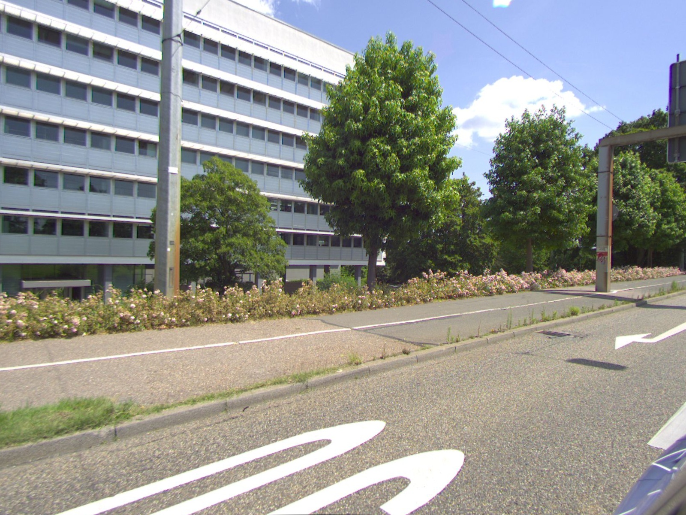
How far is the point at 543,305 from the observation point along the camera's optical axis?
11.9 m

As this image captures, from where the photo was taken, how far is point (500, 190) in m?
19.9

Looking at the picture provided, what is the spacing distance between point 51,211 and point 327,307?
30.4 metres

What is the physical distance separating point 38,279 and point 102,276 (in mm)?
4347

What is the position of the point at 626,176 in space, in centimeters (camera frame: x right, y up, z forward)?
(1703, 472, 2643)

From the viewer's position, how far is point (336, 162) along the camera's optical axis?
11134 mm

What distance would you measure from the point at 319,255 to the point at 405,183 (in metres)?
37.2

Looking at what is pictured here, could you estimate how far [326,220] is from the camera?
42.0 ft

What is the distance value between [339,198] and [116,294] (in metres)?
6.09

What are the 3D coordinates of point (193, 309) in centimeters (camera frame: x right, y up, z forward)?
(-278, -93, 782)

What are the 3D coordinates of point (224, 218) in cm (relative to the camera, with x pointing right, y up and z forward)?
(-642, 203, 2265)

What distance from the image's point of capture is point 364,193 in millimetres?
11543

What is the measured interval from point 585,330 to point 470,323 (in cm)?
258

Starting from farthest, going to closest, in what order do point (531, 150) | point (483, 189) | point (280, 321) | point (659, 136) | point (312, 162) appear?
point (483, 189) > point (531, 150) > point (659, 136) > point (312, 162) > point (280, 321)

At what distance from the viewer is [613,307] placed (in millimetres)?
12239

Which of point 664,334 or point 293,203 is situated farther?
point 293,203

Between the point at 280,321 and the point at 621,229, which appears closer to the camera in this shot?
the point at 280,321

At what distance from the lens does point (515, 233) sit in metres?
19.7

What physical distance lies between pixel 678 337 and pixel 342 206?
29.2 feet

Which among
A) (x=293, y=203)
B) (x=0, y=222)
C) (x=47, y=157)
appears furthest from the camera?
(x=293, y=203)

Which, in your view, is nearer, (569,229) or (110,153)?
(569,229)

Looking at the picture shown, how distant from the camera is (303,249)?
4678cm

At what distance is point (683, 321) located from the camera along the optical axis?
1039 centimetres
